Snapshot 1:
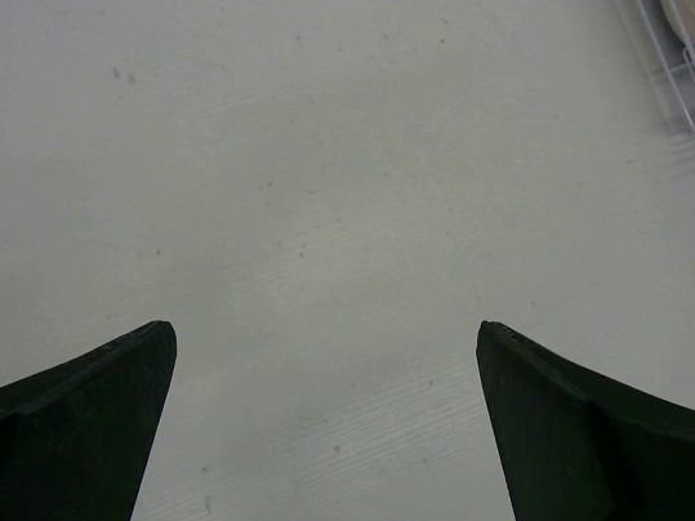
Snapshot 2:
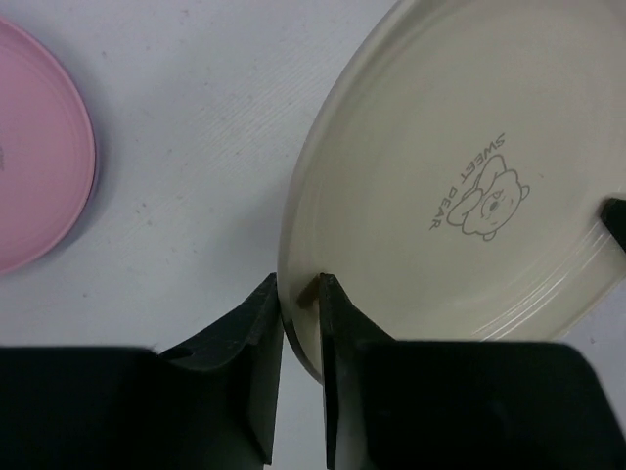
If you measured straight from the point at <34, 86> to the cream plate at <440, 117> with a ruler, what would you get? approximately 31.6 centimetres
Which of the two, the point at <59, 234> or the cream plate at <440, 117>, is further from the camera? the point at <59, 234>
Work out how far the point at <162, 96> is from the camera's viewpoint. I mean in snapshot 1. approximately 37.6 centimetres
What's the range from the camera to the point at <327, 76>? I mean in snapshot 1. approximately 41.2 centimetres
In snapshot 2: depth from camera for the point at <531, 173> approximately 17.1 centimetres
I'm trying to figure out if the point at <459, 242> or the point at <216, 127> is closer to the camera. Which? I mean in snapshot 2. the point at <459, 242>
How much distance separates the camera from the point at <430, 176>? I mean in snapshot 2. approximately 15.1 centimetres
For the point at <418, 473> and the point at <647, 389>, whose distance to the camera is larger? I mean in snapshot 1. the point at <647, 389>
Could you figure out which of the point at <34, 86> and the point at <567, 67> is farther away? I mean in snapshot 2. the point at <34, 86>
